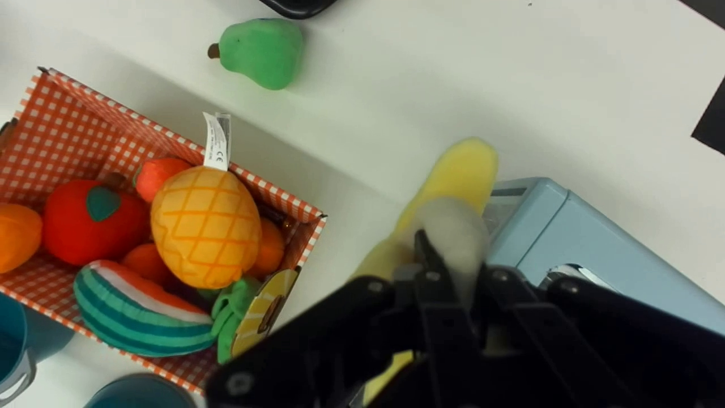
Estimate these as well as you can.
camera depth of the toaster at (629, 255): 23 cm
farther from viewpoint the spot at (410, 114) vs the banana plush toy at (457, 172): The spot at (410, 114)
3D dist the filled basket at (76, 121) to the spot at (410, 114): 31 cm
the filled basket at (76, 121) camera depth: 38 cm
